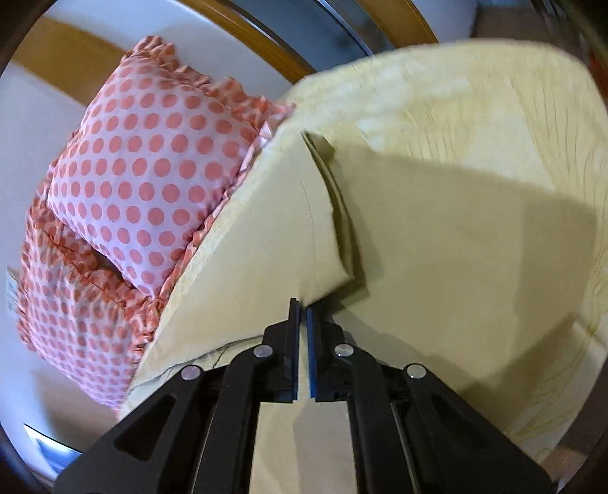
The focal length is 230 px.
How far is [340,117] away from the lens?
0.204m

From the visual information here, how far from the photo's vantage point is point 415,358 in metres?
0.078

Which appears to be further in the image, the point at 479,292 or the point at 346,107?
the point at 346,107

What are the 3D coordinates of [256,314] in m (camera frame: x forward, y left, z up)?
(0.154, 0.032, -0.045)

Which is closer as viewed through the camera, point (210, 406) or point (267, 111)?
point (210, 406)

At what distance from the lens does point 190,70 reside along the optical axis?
1.127 ft

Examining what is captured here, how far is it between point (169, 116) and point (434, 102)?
0.354m

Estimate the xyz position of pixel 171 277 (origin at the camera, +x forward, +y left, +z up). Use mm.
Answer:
(352, 222, -49)

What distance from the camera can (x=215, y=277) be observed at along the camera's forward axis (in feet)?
0.762

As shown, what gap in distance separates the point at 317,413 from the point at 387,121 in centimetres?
19.8

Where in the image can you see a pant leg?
(296, 227)

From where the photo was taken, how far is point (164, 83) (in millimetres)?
270

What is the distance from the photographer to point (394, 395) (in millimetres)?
63

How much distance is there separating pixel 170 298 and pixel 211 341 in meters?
0.208

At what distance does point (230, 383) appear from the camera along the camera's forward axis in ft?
0.200

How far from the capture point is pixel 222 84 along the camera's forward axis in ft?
1.124

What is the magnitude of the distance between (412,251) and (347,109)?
0.176 m

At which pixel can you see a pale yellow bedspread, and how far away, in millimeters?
(474,113), 99 millimeters

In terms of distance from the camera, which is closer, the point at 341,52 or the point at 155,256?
the point at 155,256
